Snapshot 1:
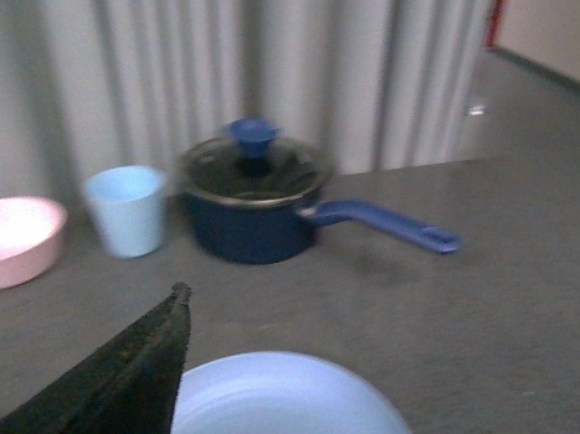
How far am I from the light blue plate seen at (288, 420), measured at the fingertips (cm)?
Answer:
approx. 33.8 centimetres
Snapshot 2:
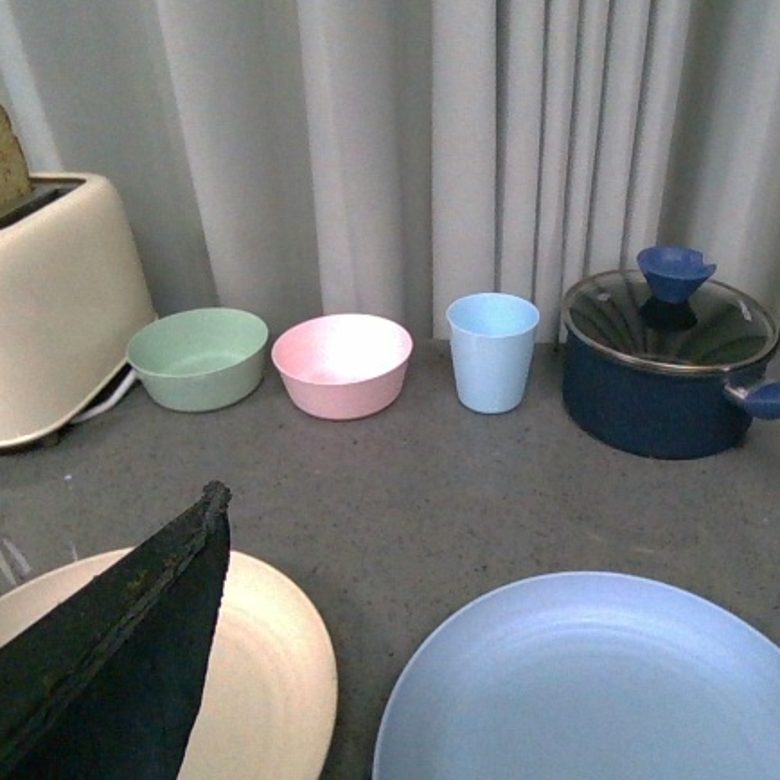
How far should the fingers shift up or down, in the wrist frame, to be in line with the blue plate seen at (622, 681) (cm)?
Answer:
down 27.0 centimetres
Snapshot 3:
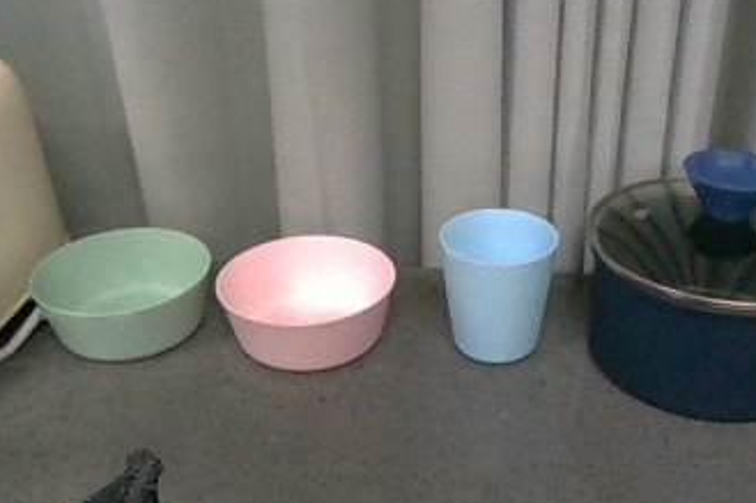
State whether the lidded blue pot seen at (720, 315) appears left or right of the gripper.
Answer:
right
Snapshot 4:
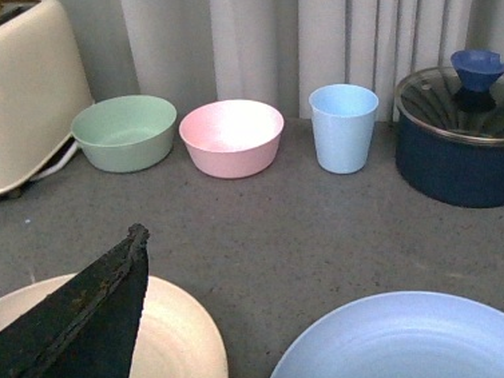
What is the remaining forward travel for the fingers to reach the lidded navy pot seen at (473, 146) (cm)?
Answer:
approx. 36.3 centimetres
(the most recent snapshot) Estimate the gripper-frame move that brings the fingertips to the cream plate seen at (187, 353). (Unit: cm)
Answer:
left 10.2 centimetres, down 25.5 centimetres, forward 17.1 centimetres
